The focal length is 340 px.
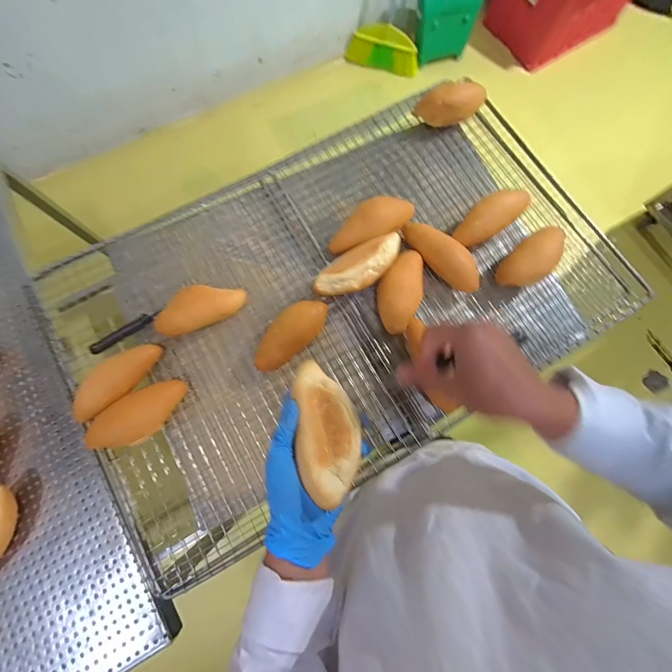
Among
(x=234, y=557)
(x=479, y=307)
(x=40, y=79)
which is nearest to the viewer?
(x=234, y=557)

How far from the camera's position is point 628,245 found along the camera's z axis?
1.742 metres

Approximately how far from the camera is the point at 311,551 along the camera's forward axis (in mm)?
314

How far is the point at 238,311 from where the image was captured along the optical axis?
1.894ft

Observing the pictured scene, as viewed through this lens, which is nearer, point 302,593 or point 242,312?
point 302,593

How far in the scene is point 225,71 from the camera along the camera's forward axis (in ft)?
5.182

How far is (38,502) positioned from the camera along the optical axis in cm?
51.0

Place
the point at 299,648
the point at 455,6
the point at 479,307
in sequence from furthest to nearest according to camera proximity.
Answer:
the point at 455,6 > the point at 479,307 > the point at 299,648

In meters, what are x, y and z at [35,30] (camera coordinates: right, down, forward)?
(-1.056, -1.075, 1.202)

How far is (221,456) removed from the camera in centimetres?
51.9

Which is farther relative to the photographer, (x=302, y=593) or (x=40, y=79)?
(x=40, y=79)

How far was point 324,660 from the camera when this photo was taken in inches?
12.11

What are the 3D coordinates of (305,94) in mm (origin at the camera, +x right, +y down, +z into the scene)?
(-154, -1205, 1704)

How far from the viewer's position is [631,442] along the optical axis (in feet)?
0.950

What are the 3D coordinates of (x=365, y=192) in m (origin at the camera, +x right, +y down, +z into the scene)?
(0.054, -0.262, 0.623)

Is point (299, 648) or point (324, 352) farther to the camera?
point (324, 352)

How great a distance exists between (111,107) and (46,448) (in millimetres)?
1590

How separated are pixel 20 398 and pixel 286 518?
51.7 cm

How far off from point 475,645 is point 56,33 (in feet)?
6.490

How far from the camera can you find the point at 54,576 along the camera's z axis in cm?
49.5

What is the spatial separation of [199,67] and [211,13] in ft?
0.673

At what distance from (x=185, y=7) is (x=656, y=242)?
230.0cm

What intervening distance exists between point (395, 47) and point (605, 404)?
6.257 ft
